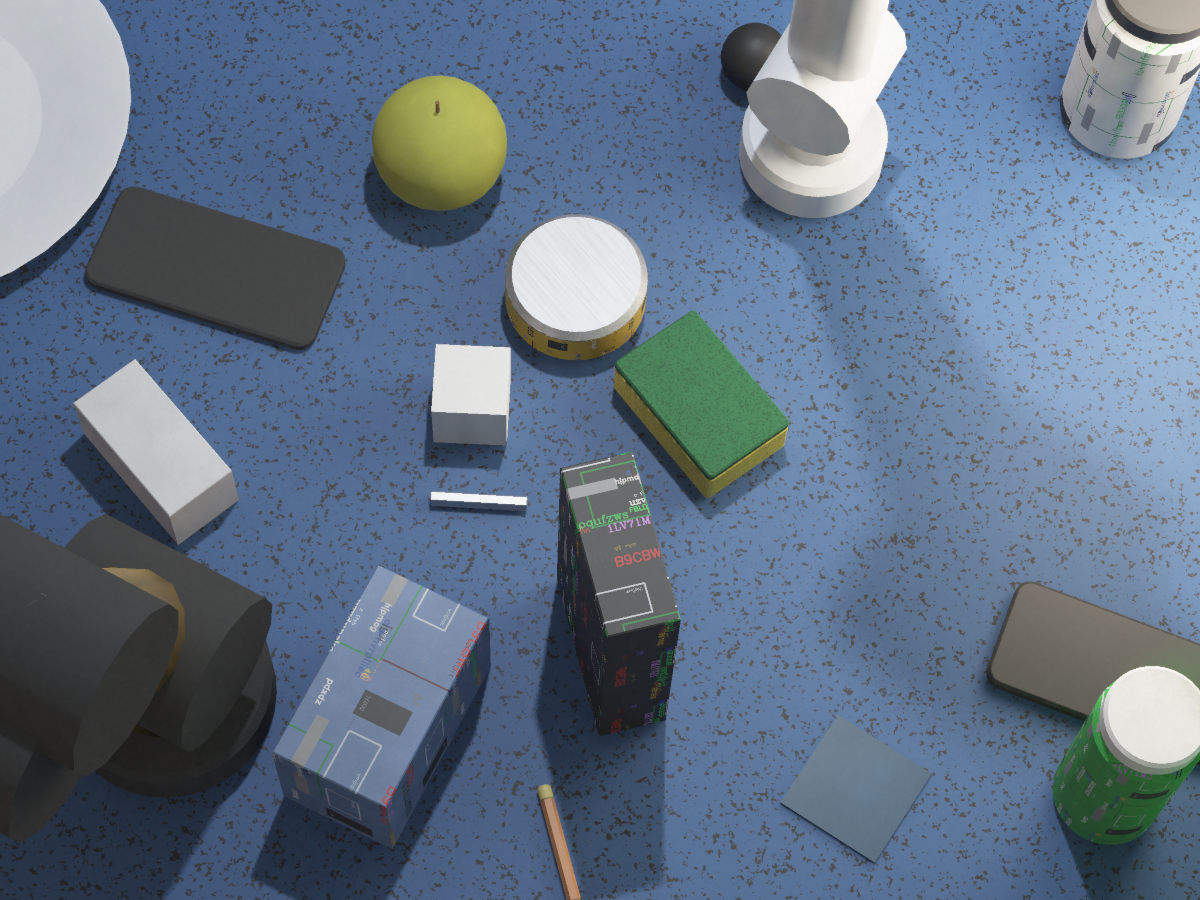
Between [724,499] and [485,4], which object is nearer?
[724,499]

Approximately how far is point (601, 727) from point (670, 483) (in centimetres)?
16.2

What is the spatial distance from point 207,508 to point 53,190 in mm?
237

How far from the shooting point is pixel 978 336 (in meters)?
1.66

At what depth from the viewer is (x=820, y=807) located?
1.54 m

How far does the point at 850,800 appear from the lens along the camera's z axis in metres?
1.54

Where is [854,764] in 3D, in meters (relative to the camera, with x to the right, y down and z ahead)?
(0.144, 0.177, 1.547)

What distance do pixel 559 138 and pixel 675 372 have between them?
0.19 m

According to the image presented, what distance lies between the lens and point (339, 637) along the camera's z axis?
1.49 m

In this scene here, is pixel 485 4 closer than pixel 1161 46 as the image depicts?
No

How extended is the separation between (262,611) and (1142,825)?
1.618ft

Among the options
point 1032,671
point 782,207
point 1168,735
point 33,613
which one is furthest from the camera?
point 782,207

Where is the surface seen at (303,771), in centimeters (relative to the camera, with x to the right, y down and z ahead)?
(-15.8, 17.1, 146.3)

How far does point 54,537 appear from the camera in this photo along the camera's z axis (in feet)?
5.22

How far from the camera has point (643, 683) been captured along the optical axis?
4.873 feet

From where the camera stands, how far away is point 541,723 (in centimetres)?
155.4

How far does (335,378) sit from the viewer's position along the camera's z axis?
1638mm
